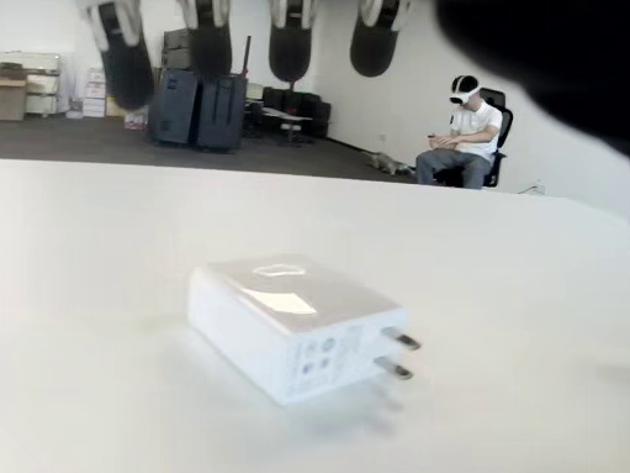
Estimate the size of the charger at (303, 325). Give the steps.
True size ≈ 7.6 cm
Endpoints: (207, 340), (404, 311)
Size in the image = sqrt((404 - 207)^2 + (340 - 311)^2) = 199 px
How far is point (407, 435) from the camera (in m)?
0.154
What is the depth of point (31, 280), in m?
0.216
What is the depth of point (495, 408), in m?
0.174
